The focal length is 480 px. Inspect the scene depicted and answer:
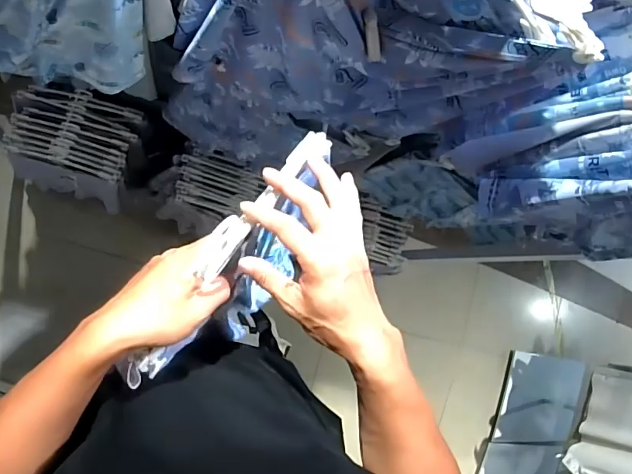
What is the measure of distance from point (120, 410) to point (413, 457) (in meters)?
0.266

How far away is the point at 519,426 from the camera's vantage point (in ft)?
7.200

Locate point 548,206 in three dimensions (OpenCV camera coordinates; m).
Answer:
(0.277, -0.040, 0.514)

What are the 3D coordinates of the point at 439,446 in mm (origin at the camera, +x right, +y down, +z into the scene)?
(127, 196, 417)

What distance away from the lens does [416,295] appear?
2136 mm

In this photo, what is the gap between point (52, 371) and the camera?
0.315 metres

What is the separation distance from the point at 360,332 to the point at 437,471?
175 millimetres

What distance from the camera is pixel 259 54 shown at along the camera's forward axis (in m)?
0.476

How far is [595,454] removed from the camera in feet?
4.671

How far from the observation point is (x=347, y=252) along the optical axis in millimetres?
380

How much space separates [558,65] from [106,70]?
451 mm

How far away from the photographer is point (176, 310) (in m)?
0.351

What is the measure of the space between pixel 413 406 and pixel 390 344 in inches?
2.49

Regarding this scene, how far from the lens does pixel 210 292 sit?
387mm

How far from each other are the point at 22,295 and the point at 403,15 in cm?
139.4

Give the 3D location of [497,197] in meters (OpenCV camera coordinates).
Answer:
(0.236, -0.052, 0.581)

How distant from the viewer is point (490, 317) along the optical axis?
2.169 m

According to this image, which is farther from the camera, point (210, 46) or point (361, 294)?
point (210, 46)

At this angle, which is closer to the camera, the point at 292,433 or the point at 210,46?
the point at 292,433

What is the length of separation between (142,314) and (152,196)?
1.060 m
